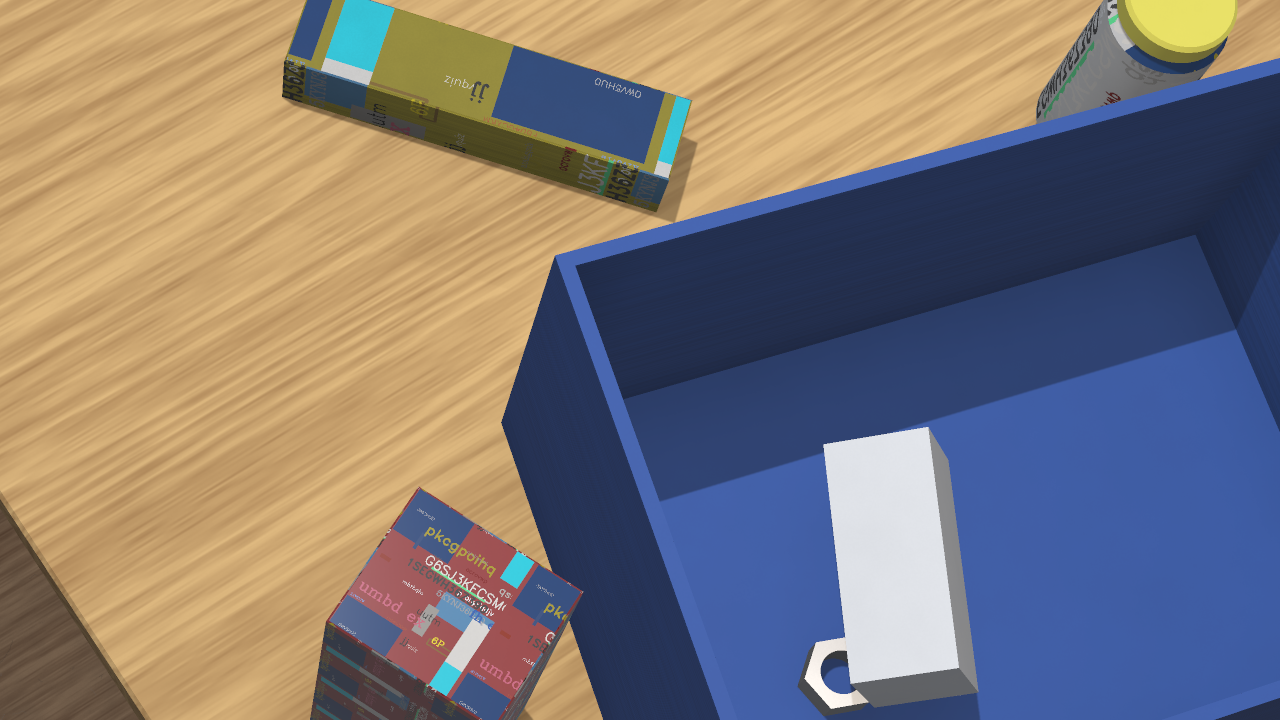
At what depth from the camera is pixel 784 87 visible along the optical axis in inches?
54.78

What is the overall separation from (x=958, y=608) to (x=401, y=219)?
33.3 centimetres

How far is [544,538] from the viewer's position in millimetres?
1285

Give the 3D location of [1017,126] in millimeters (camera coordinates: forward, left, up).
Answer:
(1404, -195, 120)

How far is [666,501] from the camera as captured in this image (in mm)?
1305

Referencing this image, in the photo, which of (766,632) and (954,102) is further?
(954,102)

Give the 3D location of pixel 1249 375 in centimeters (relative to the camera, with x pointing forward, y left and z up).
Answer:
(137.3, -30.7, -0.8)

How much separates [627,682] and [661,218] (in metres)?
0.27

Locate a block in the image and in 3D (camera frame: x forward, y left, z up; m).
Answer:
[900, 568], at (1.231, -0.118, -0.094)

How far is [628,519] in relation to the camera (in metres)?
1.11

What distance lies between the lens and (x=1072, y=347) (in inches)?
53.69

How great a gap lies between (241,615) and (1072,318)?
43.9cm

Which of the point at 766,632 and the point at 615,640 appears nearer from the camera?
the point at 615,640

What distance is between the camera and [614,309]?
1178 mm

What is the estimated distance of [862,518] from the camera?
1.24 metres

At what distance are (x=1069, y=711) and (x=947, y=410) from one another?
15.8cm

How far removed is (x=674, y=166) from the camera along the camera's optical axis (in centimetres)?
136.8
